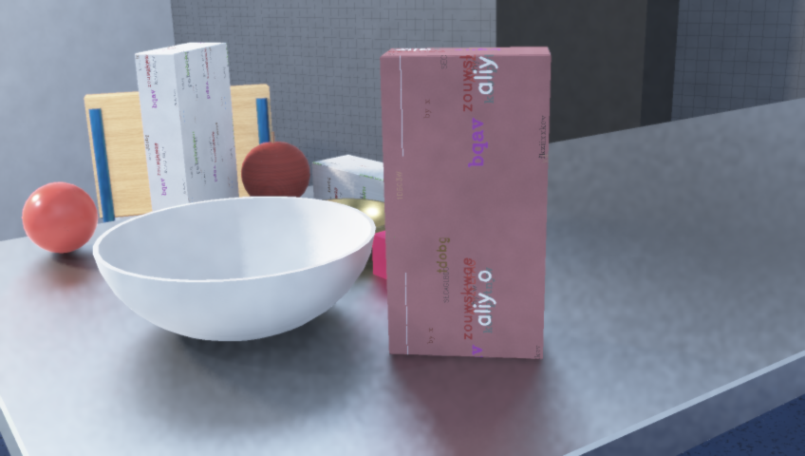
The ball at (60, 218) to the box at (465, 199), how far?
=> 14.2 inches.
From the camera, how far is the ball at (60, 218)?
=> 26.6 inches.
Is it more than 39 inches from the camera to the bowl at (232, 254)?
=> No.
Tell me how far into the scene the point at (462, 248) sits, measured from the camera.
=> 19.1 inches.
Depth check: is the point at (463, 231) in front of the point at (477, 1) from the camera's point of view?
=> Yes.
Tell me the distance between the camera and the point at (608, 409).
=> 17.5 inches.
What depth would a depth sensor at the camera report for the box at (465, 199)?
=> 18.8 inches.
